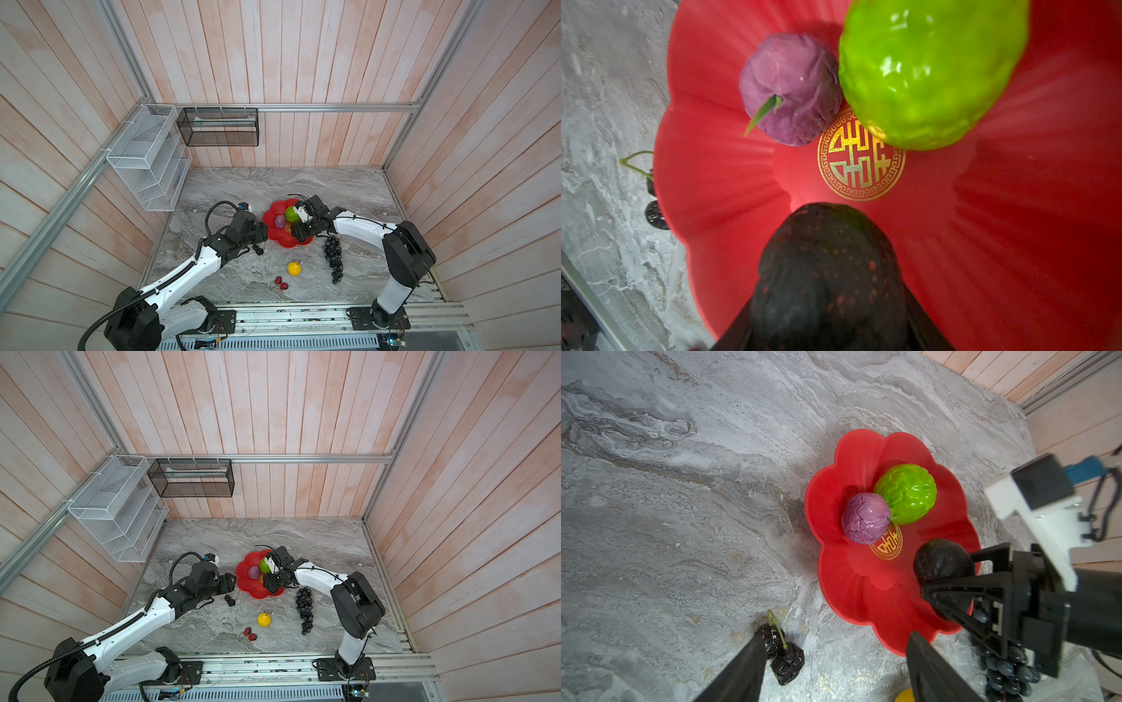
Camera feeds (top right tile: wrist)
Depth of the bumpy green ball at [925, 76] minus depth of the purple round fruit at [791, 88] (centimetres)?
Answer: -3.0
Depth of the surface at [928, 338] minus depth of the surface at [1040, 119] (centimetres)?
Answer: -3.3
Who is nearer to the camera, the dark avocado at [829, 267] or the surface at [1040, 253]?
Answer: dark avocado at [829, 267]
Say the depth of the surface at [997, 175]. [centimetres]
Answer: 10.3
